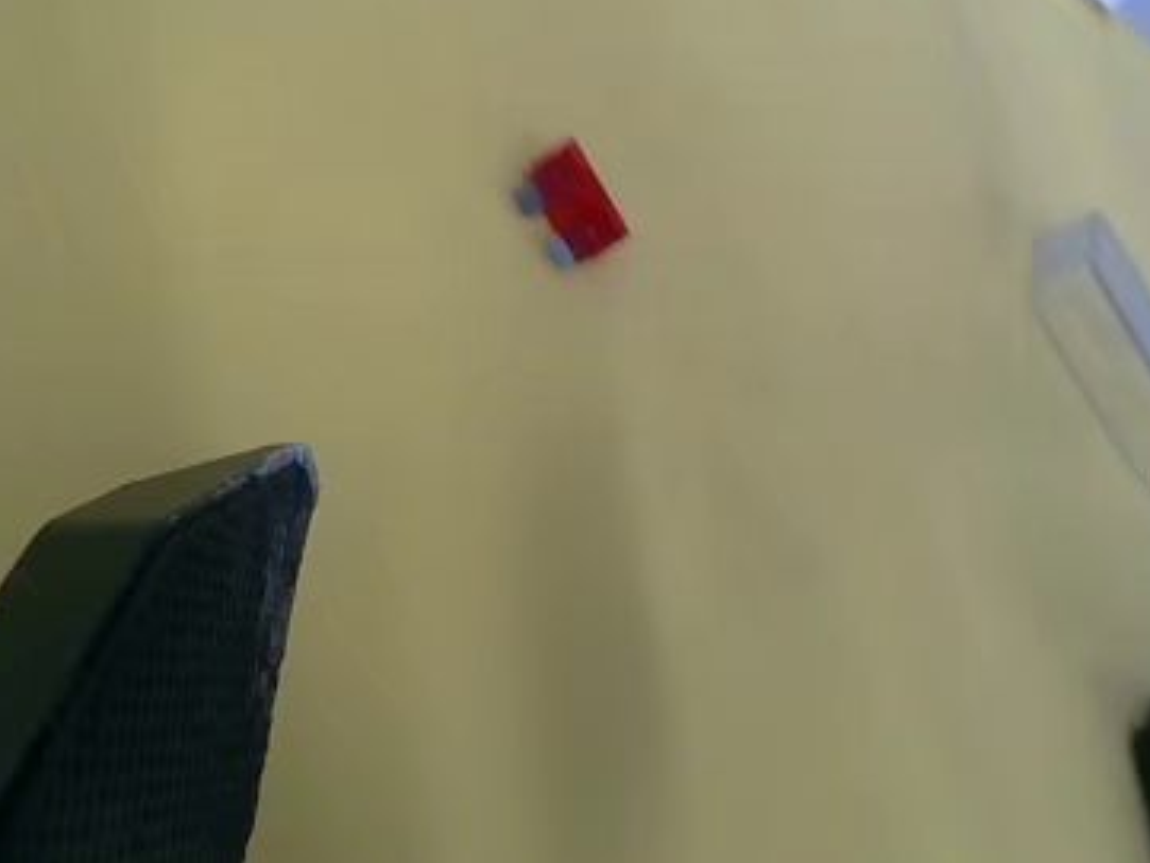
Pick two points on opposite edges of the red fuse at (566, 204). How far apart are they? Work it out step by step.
True size: about 1.8 cm
Endpoints: (538, 160), (597, 254)
Apparent size = sqrt((597 - 538)^2 + (254 - 160)^2) = 111 px
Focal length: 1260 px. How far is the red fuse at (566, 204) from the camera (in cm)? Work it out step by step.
Distance from the camera = focal length * true size / apparent size = 1260 * 1.8 / 111 = 20.4 cm
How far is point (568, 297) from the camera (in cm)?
20.9
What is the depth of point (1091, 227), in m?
0.384
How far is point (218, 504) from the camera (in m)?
0.081
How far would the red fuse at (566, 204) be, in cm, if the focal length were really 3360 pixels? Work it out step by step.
Distance from the camera = focal length * true size / apparent size = 3360 * 1.8 / 111 = 54.5 cm
